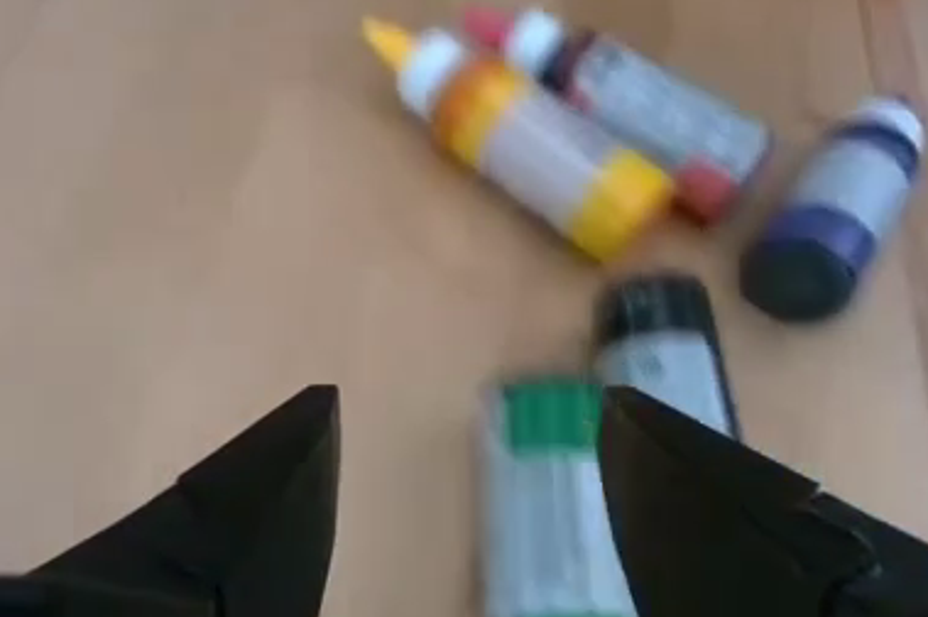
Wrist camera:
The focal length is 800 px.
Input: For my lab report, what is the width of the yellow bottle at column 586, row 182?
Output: Looks like 3.3 centimeters.
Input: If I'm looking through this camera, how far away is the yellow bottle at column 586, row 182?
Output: About 24.9 centimeters from the camera.
